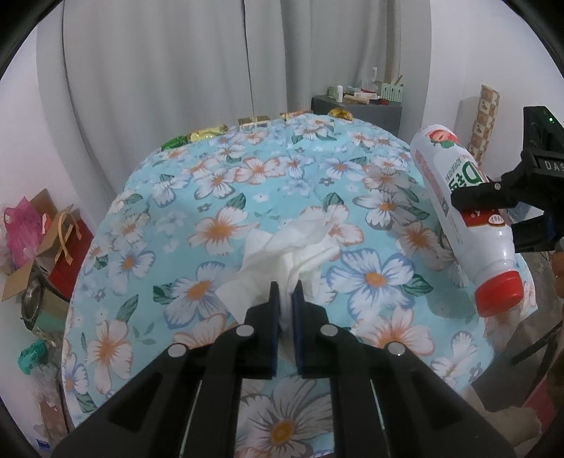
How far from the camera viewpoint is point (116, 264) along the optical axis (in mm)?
189

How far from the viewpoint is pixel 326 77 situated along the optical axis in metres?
1.085

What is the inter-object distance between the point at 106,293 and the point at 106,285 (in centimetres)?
1.0

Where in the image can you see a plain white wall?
[454,53]

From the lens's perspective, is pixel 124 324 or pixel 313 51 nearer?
pixel 124 324

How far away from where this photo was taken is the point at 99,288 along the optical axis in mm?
166

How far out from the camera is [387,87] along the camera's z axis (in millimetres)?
1046

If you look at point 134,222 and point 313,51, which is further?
point 313,51

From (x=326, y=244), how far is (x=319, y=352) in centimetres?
9.0

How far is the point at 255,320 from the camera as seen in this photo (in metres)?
0.089

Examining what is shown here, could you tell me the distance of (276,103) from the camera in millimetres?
1021

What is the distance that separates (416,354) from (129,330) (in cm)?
22.2

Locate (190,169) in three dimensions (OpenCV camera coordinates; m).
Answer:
(-0.148, -0.111, 0.319)

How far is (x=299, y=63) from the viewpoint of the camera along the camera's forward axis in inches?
34.69

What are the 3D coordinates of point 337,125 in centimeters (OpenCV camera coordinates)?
(12.2, -24.4, 41.9)

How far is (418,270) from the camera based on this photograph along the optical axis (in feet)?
0.539

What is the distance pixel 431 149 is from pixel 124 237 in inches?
14.34

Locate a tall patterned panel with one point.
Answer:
[488,105]

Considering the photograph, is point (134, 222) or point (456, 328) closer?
point (456, 328)
